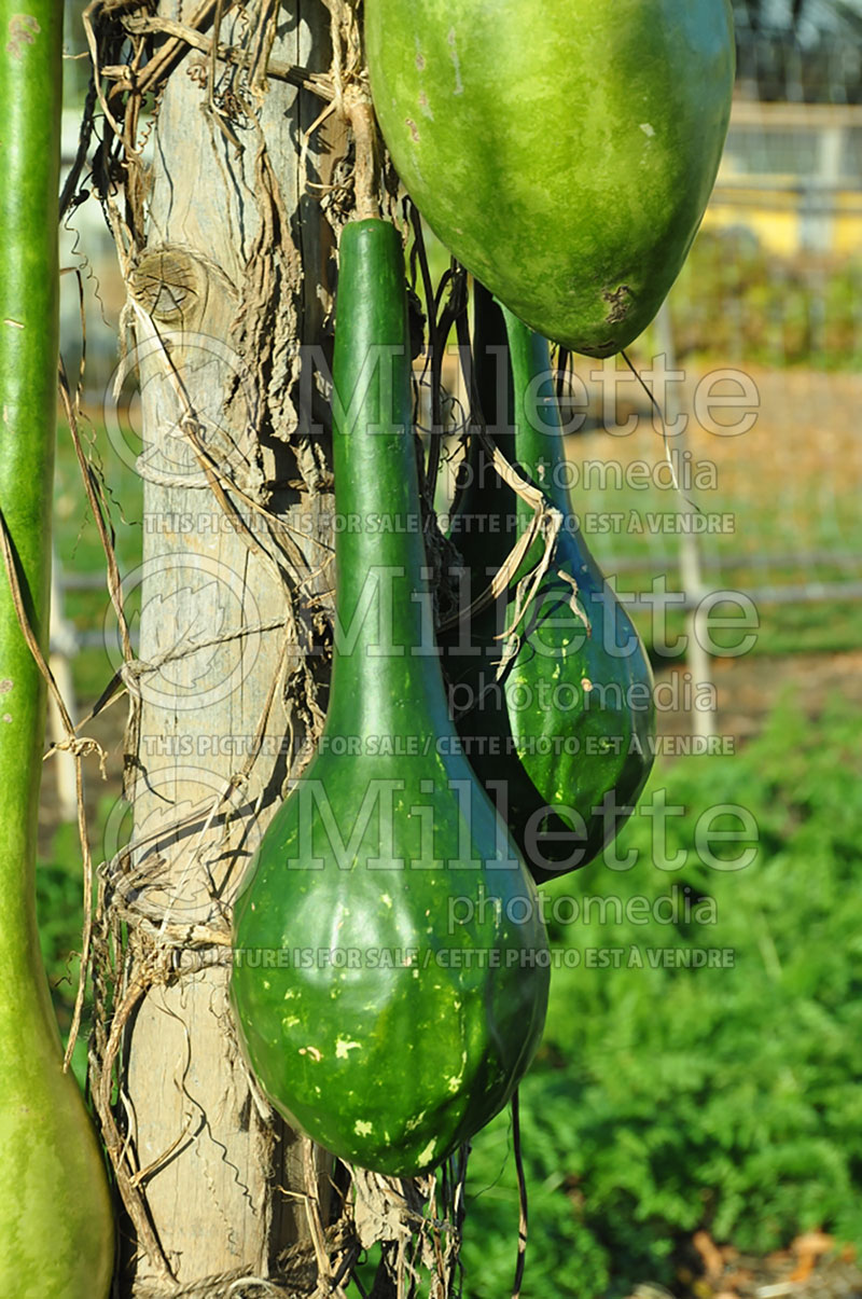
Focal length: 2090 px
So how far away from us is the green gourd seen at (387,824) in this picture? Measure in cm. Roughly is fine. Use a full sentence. In this image, the depth of the green gourd seen at (387,824) is roughly 77 cm.
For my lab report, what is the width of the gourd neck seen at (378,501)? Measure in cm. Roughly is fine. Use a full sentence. The real-world width of the gourd neck seen at (378,501) is close to 3 cm.
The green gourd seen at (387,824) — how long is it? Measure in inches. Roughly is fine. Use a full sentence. The physical length of the green gourd seen at (387,824) comes to roughly 14 in.
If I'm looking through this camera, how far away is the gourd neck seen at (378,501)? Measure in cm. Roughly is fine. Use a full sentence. The distance between the lens and the gourd neck seen at (378,501) is 79 cm.
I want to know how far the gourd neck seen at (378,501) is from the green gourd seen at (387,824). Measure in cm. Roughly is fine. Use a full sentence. Taking depth into account, the gourd neck seen at (378,501) and the green gourd seen at (387,824) are 12 cm apart.
